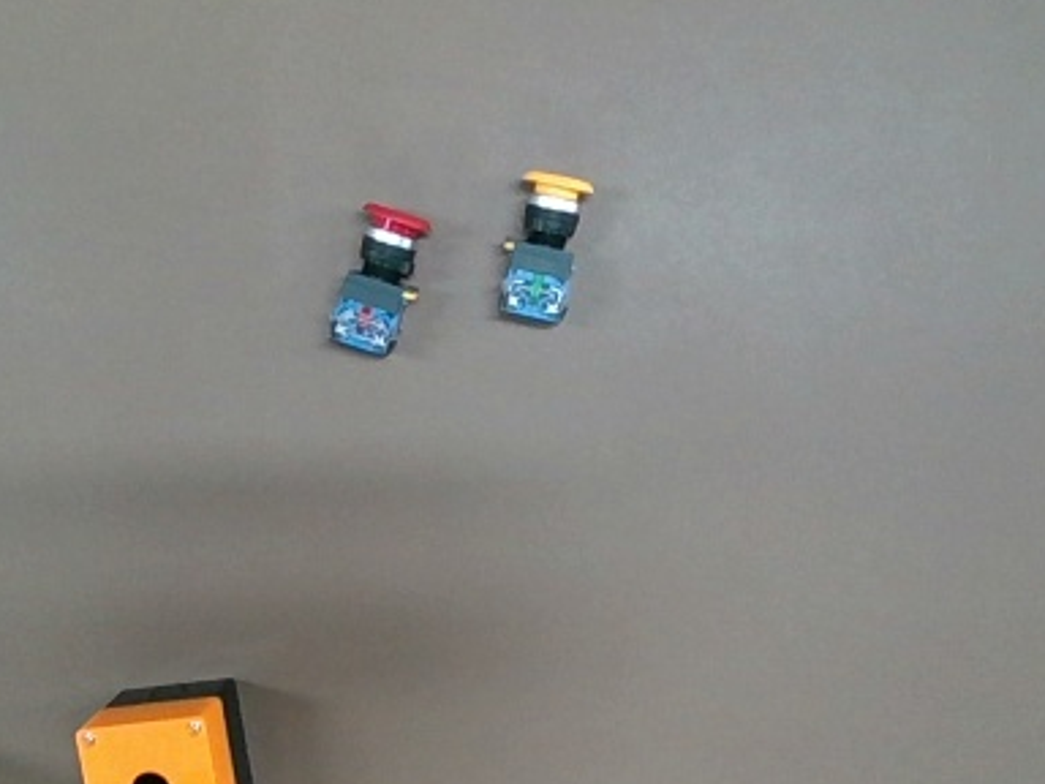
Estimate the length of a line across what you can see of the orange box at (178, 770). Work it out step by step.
Physical size ≈ 8.8 cm
Opposite edges: (86, 780), (248, 763)
Apparent size = √((248 − 86)² + (780 − 763)²) = 163 px
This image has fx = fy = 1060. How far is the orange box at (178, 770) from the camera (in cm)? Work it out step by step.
Distance = focal length × physical size ÷ apparent size = 1060 × 8.8 ÷ 163 = 57.2 cm
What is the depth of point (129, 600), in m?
0.619
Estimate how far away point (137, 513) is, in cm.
61.1
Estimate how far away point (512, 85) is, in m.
0.573
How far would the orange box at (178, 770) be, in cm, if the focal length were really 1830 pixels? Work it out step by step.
Distance = focal length × physical size ÷ apparent size = 1830 × 8.8 ÷ 163 = 98.8 cm
